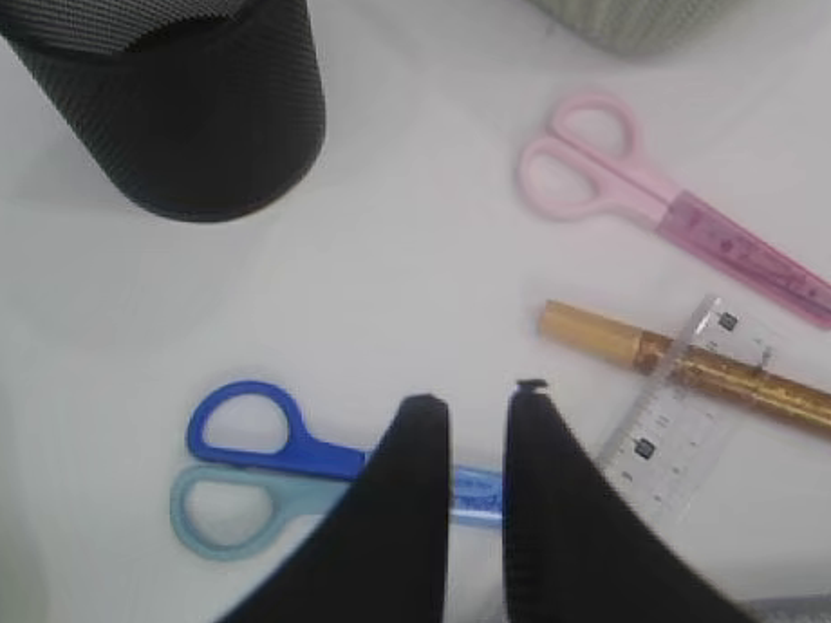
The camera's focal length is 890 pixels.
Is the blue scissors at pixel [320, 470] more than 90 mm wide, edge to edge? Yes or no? No.
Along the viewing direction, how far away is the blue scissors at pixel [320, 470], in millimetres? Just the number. 261
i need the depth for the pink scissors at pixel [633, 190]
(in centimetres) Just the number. 30.5
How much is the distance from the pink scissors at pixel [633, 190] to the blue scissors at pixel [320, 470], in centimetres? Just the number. 13.8
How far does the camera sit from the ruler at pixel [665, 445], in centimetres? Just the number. 27.5
